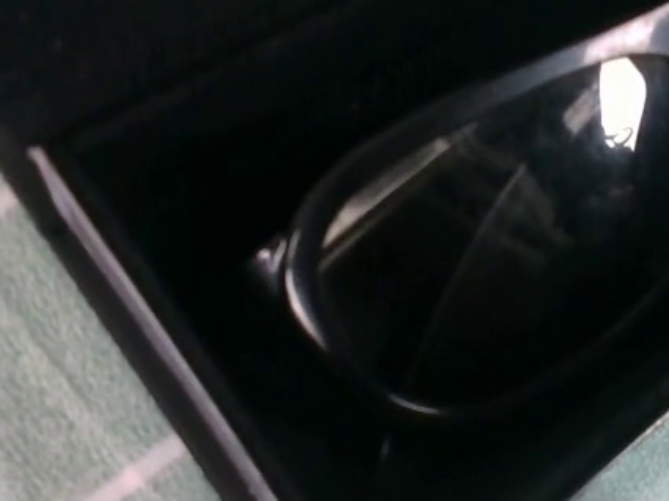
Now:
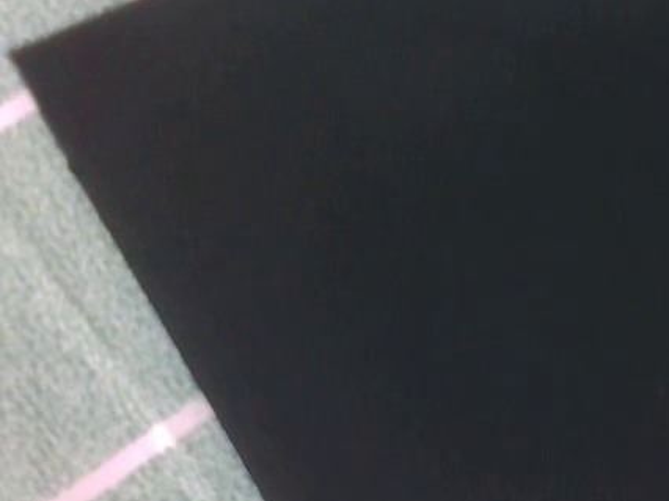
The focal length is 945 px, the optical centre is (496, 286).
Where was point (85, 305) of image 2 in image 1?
[65, 366]
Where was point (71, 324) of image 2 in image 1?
[53, 383]
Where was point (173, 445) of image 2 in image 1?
[142, 485]
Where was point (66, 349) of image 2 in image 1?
[49, 404]
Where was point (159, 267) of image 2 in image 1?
[128, 332]
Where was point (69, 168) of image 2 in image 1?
[51, 249]
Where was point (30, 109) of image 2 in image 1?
[17, 199]
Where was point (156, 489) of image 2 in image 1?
out of view
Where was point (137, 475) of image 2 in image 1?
out of view
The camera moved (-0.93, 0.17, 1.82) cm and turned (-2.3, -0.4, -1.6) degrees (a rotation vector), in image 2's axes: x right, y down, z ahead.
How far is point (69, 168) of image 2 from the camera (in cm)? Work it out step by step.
Match in image 1: (51, 249)
Lens distortion: small
Without the rotation = (51, 249) rotated by (2.3, 0.4, 1.6) degrees = (60, 199)
Shift in y = 199 - 168 = 31 px
Pixels from centre = 199 - 286 = -87 px
Depth = (focal length * move down - pixels from centre * move ahead) / shift = (945 * 0.17 - (-87) * 1.82) / 31 = (160.65 - (-158.34)) / 31 = 318.99 / 31 = 10.3 cm
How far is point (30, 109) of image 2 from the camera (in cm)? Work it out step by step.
Match in image 1: (17, 199)
Lens distortion: small
Without the rotation = (17, 199) rotated by (2.3, 0.4, 1.6) degrees = (26, 148)
Shift in y = 148 - 109 = 39 px
Pixels from centre = 148 - 286 = -138 px
Depth = (focal length * move down - pixels from centre * move ahead) / shift = (945 * 0.17 - (-138) * 1.82) / 39 = (160.65 - (-251.16)) / 39 = 411.81 / 39 = 10.6 cm
